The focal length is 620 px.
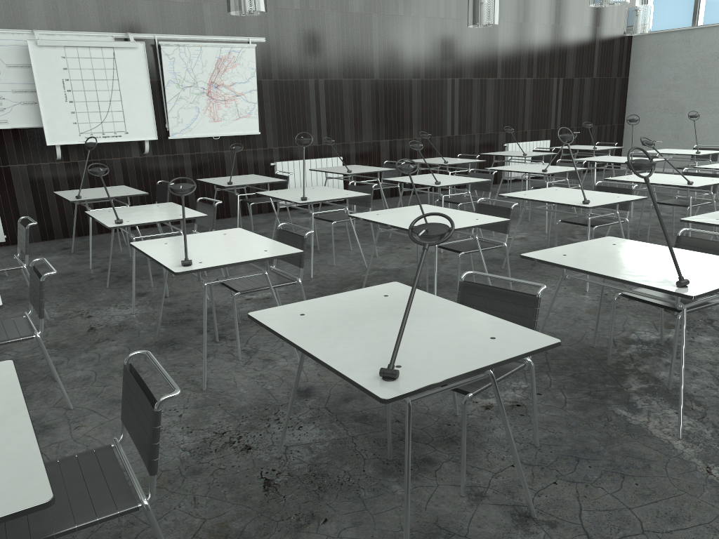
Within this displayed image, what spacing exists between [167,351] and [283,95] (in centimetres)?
542

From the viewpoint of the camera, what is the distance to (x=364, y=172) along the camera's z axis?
721cm

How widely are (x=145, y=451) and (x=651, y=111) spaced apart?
12.4m

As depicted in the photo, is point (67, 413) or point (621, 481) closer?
point (621, 481)

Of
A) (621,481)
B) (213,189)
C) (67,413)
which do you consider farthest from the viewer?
(213,189)

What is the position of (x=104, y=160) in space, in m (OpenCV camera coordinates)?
(-2.99, -1.28, 7.30)

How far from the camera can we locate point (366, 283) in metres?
5.06

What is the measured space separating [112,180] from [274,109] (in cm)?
230

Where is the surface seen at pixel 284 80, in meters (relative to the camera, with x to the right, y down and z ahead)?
(-1.01, -2.53, 8.33)

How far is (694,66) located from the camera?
11.1 meters

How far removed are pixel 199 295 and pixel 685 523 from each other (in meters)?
3.67

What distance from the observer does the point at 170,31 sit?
7442 mm

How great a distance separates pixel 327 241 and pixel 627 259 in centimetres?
409

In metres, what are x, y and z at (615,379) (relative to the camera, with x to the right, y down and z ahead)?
(1.31, 0.56, 3.20)

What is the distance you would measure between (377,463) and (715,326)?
8.39ft

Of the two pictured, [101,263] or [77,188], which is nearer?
[101,263]

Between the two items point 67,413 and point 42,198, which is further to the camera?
point 42,198

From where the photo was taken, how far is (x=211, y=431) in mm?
2812

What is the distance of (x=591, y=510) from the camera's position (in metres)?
2.21

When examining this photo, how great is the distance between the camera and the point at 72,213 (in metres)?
7.24

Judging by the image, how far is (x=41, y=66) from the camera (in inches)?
259

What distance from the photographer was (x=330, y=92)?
344 inches

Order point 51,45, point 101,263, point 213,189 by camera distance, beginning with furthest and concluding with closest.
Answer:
point 213,189
point 51,45
point 101,263
